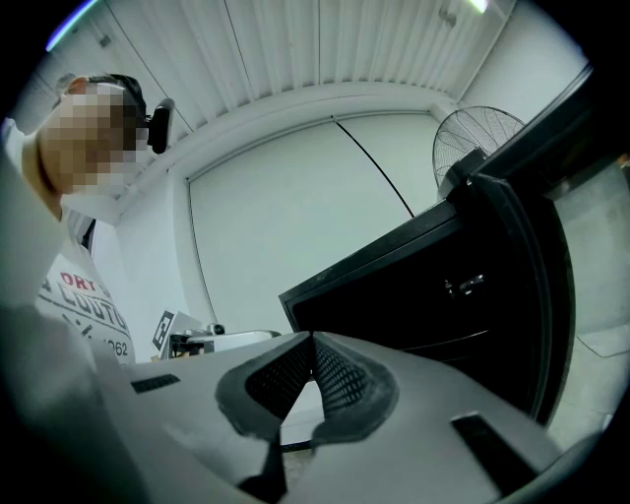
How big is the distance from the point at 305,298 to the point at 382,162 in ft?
4.71

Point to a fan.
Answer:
[472, 133]

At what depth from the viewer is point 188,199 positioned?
1.17 m

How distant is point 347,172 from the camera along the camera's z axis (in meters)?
1.14

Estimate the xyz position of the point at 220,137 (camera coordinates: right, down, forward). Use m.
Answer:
(-0.875, -1.104, 1.024)

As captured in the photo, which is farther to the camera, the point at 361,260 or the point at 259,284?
the point at 259,284

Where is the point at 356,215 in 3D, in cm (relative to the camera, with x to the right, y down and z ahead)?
(31.4, -30.5, 106.0)

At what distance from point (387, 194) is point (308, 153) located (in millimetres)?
784

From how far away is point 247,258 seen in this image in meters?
1.03

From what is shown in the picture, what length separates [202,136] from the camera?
94.3cm

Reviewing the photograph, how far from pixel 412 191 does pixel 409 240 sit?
4.392 feet

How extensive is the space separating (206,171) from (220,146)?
0.31 m

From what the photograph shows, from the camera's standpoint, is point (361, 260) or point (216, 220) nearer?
point (361, 260)

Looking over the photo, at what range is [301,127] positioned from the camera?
48.72 inches

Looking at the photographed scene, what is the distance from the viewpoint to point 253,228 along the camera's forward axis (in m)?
1.07

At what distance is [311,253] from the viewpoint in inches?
40.20

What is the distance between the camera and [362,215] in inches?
41.70
